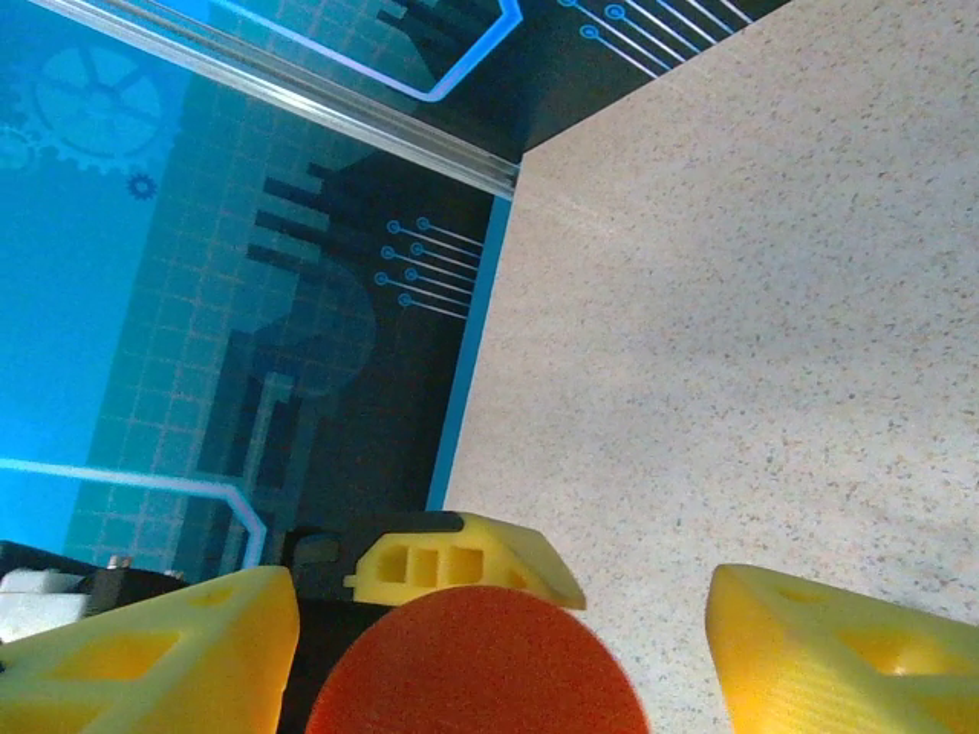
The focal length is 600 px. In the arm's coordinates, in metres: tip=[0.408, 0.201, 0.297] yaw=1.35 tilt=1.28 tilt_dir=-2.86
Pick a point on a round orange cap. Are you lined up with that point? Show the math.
Round orange cap: pixel (478, 673)
Spot straight below the gripper: (500, 595)
Offset right in the image: about -0.001 m
Offset up in the image: about -0.011 m
Image right, in the arm's axes = (cos(yaw), sin(yaw)) = (cos(1.35), sin(1.35)) = (0.219, 0.976)
Image up, in the arm's axes = (-sin(yaw), cos(yaw)) = (-0.976, 0.219)
Move = offset right * image right + offset up * image up = -0.001 * (0.219, 0.976) + (-0.011) * (-0.976, 0.219) = (0.011, -0.003) m
Goal = tip + move = (0.408, 0.201) + (0.011, -0.003) = (0.419, 0.198) m
Length of the move = sqrt(0.011^2 + (-0.003)^2) = 0.011 m
Lined up (within 0.02 m)? 0.011 < 0.02, so yes
